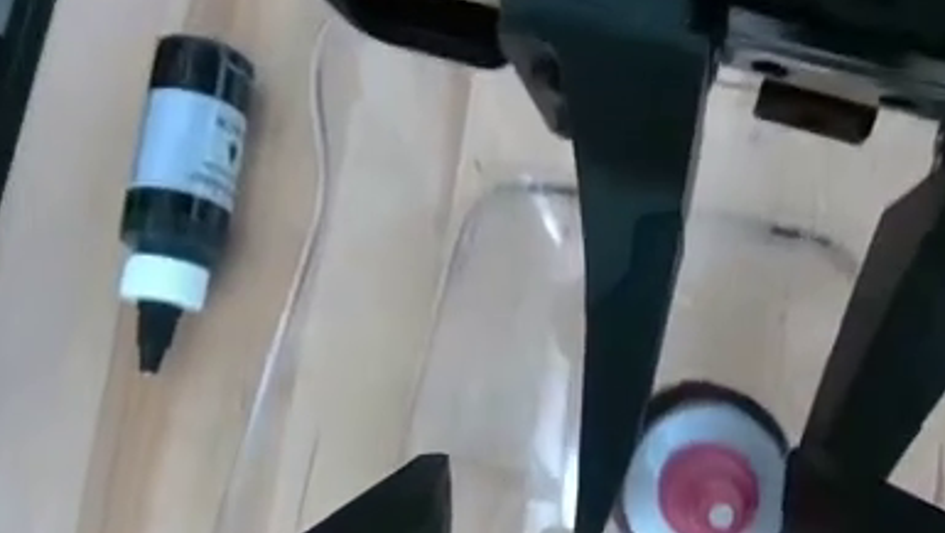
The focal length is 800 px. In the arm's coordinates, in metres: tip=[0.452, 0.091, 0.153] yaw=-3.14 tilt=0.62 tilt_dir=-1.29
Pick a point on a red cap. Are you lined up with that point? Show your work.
Red cap: at (708, 487)
Where the gripper would land if it went straight down: (645, 499)
Error right in the image ≈ 0.009 m
Error up in the image ≈ 0.001 m
Image right, in the arm's axes = (cos(yaw), sin(yaw)) = (cos(-3.14), sin(-3.14)) = (-1.000, -0.002)
Image up, in the arm's axes = (-sin(yaw), cos(yaw)) = (0.002, -1.000)
Move = error right * image right + error up * image up = 0.009 * (-1.000, -0.002) + 0.001 * (0.002, -1.000) = (-0.009, -0.001) m
Target = tip + move = (0.452, 0.091) + (-0.009, -0.001) = (0.443, 0.090) m
Distance to move = sqrt((-0.009)^2 + (-0.001)^2) = 0.009 m
Lined up (within 0.02 m)? 0.009 < 0.02, so yes
